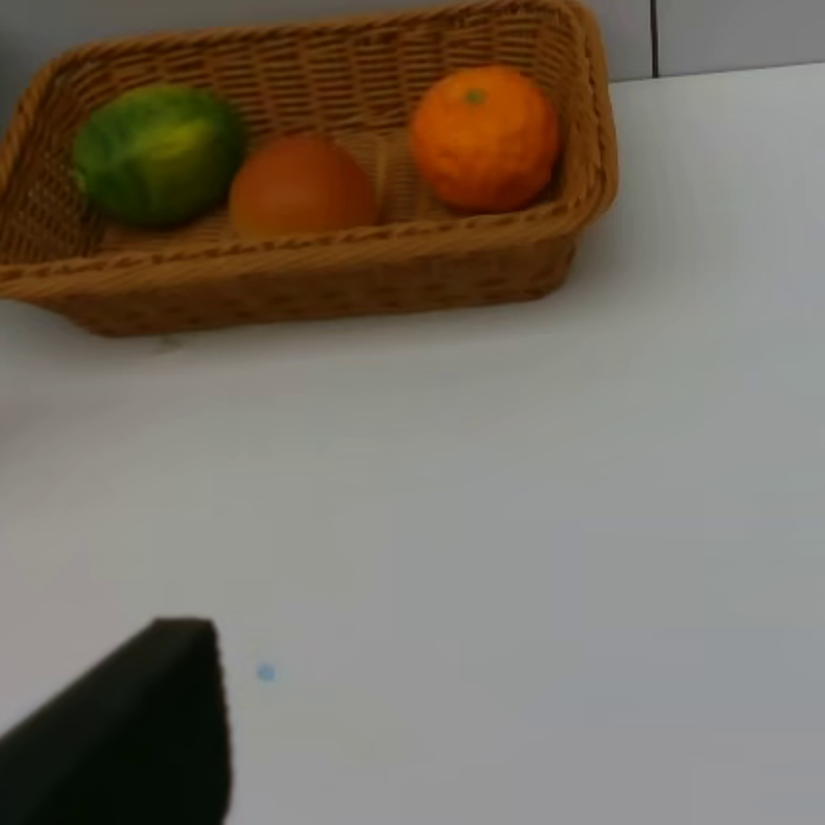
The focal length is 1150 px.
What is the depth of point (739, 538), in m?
0.46
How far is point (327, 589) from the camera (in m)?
0.46
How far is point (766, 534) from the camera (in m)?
0.46
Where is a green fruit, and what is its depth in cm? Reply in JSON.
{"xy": [154, 150], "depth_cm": 56.9}
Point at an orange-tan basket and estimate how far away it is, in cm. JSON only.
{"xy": [313, 277], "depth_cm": 52.9}
